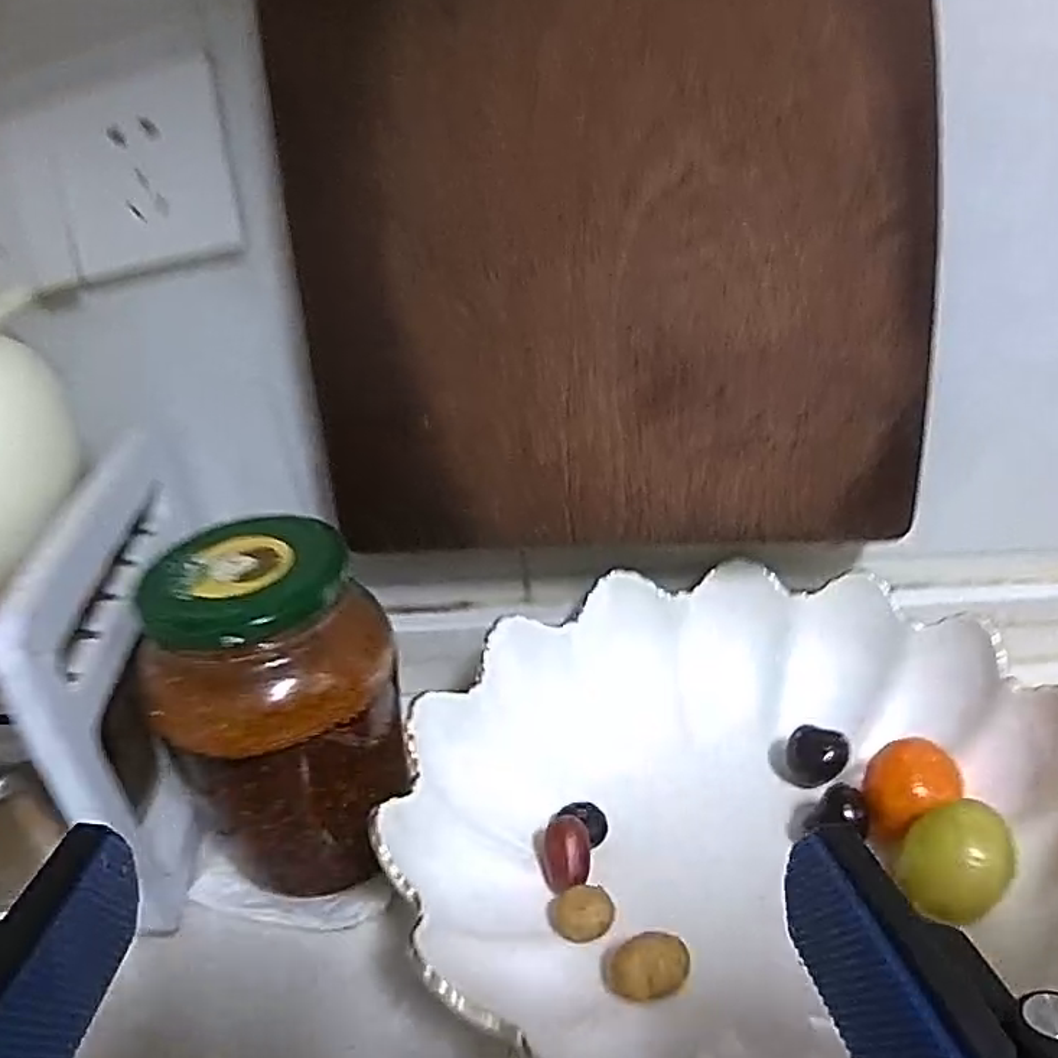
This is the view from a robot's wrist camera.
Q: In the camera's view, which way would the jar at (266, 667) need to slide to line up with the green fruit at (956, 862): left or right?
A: right
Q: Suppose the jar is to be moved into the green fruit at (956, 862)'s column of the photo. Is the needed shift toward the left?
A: no
